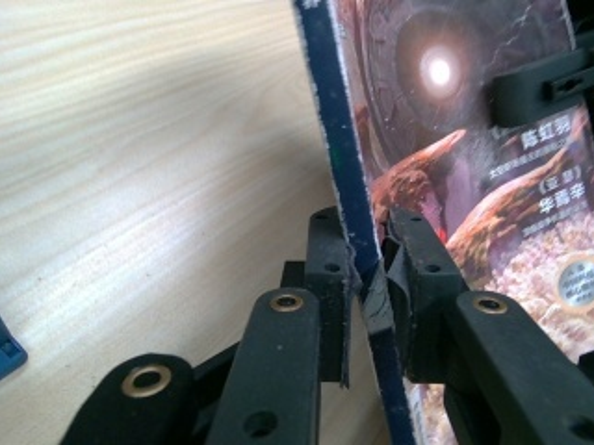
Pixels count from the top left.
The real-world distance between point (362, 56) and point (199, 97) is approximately six inches.
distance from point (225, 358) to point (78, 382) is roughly four inches
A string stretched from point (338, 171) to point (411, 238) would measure one inch.
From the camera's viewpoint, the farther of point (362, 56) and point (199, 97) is point (199, 97).
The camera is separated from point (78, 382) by six inches.
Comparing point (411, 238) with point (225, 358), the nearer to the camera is point (225, 358).
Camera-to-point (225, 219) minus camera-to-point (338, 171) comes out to five inches.
